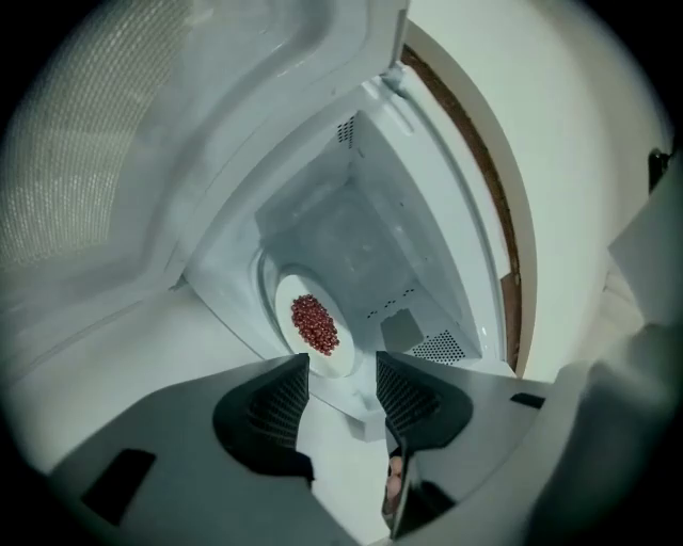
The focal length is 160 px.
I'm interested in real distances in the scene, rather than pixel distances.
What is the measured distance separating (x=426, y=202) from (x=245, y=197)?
0.391 feet

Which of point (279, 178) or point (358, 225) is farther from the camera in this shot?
point (358, 225)

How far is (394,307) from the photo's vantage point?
1.101 feet

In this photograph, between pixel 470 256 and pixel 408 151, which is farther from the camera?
pixel 470 256

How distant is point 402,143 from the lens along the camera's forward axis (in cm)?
7.8

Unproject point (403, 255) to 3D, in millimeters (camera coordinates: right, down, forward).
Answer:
(129, -39, 317)

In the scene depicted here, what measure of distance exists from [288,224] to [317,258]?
9.4 centimetres

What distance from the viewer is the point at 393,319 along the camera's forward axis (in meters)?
0.313

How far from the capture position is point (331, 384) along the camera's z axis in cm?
19.4

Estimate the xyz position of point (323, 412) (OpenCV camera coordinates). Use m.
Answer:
(-0.024, 0.198, 0.189)

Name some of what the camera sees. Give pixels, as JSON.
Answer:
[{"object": "white plate", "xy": [333, 358]}]

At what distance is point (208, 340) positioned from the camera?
129 millimetres

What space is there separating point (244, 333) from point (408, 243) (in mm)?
279

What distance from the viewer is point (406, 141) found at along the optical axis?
7.8 centimetres

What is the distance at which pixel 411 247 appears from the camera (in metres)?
0.275

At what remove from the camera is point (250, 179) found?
0.279 feet

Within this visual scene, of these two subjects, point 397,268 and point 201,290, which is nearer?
point 201,290

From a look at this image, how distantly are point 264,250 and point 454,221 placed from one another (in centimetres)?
21.4
